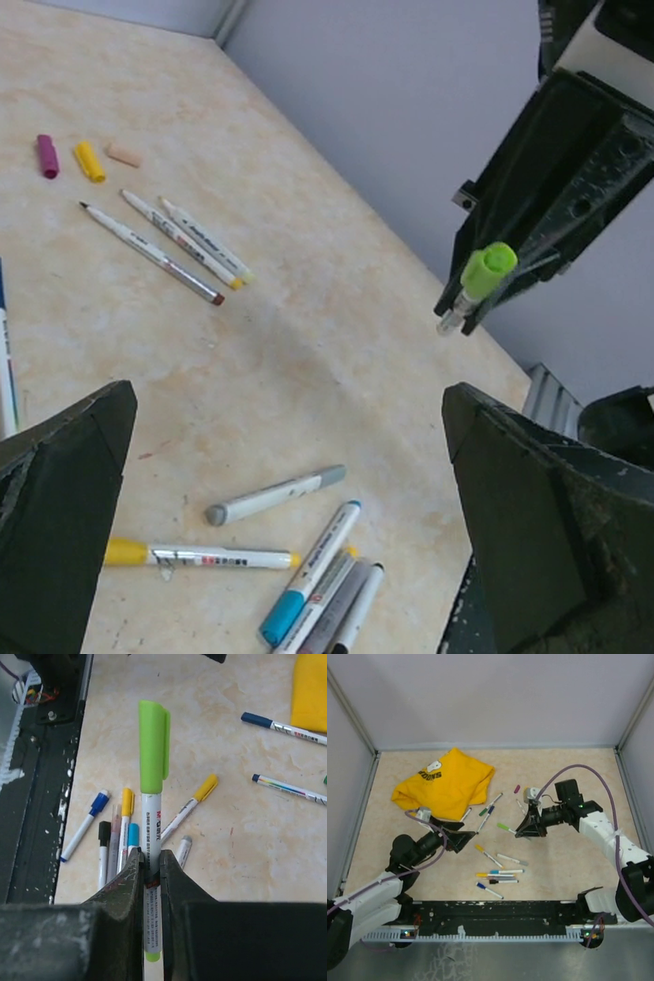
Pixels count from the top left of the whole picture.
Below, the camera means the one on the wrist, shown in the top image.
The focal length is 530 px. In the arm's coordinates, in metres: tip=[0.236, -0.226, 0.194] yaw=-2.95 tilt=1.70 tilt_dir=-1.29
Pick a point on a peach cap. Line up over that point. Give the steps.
Peach cap: at (123, 156)
Where the gripper would land: (90, 612)
Error right in the image ≈ -0.089 m, ignoring height (the point only appears right of the landing spot because of the viewpoint)
Error up in the image ≈ 0.370 m
Image right, in the arm's axes = (cos(yaw), sin(yaw)) = (cos(-2.95), sin(-2.95)) = (-0.982, -0.190)
Image up, in the arm's axes = (-sin(yaw), cos(yaw)) = (0.190, -0.982)
Move = error right · image right + error up · image up = -0.089 · (-0.982, -0.190) + 0.370 · (0.190, -0.982) = (0.158, -0.346) m
Target = tip + move = (0.236, -0.226) + (0.158, -0.346) = (0.394, -0.572) m
Length of the move = √(0.158² + (-0.346)²) = 0.380 m
Already lined up (within 0.02 m)? 0.380 ≥ 0.02, so no
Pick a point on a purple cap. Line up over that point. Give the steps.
Purple cap: at (48, 156)
Where the gripper would land: (90, 612)
Error right in the image ≈ -0.137 m
Error up in the image ≈ 0.305 m
Image right, in the arm's axes = (cos(yaw), sin(yaw)) = (cos(-2.95), sin(-2.95)) = (-0.982, -0.190)
Image up, in the arm's axes = (-sin(yaw), cos(yaw)) = (0.190, -0.982)
Move = error right · image right + error up · image up = -0.137 · (-0.982, -0.190) + 0.305 · (0.190, -0.982) = (0.192, -0.273) m
Target = tip + move = (0.236, -0.226) + (0.192, -0.273) = (0.428, -0.499) m
Length of the move = √(0.192² + (-0.273)²) = 0.334 m
Already lined up (within 0.02 m)? 0.334 ≥ 0.02, so no
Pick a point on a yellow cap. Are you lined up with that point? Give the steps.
Yellow cap: at (88, 162)
Where the gripper would land: (90, 612)
Error right in the image ≈ -0.109 m
Error up in the image ≈ 0.327 m
Image right, in the arm's axes = (cos(yaw), sin(yaw)) = (cos(-2.95), sin(-2.95)) = (-0.982, -0.190)
Image up, in the arm's axes = (-sin(yaw), cos(yaw)) = (0.190, -0.982)
Move = error right · image right + error up · image up = -0.109 · (-0.982, -0.190) + 0.327 · (0.190, -0.982) = (0.169, -0.300) m
Target = tip + move = (0.236, -0.226) + (0.169, -0.300) = (0.405, -0.526) m
Length of the move = √(0.169² + (-0.300)²) = 0.344 m
Lined up (within 0.02 m)? 0.344 ≥ 0.02, so no
